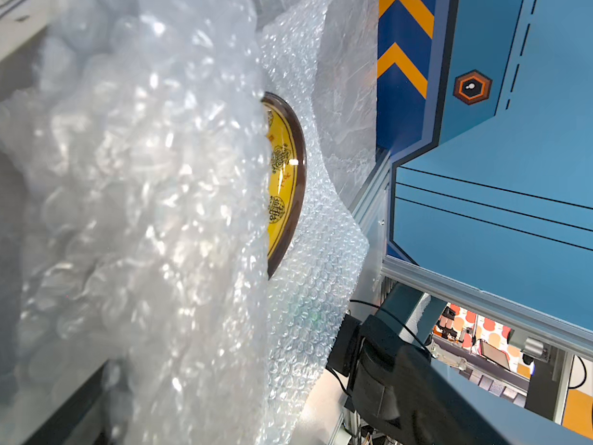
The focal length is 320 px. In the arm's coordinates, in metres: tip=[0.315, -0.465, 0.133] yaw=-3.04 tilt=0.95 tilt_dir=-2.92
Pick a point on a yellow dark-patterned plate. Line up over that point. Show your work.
Yellow dark-patterned plate: at (285, 133)
Spot straight below the gripper: (81, 245)
Error right in the image ≈ 0.152 m
Error up in the image ≈ 0.025 m
Image right, in the arm's axes = (cos(yaw), sin(yaw)) = (cos(-3.04), sin(-3.04)) = (-0.995, -0.101)
Image up, in the arm's axes = (-sin(yaw), cos(yaw)) = (0.101, -0.995)
Move = error right * image right + error up * image up = 0.152 * (-0.995, -0.101) + 0.025 * (0.101, -0.995) = (-0.149, -0.040) m
New position = tip + move = (0.315, -0.465) + (-0.149, -0.040) = (0.166, -0.505) m
Distance to move = sqrt((-0.149)^2 + (-0.040)^2) = 0.154 m
Lined up already (within 0.02 m)? 0.154 >= 0.02, so no
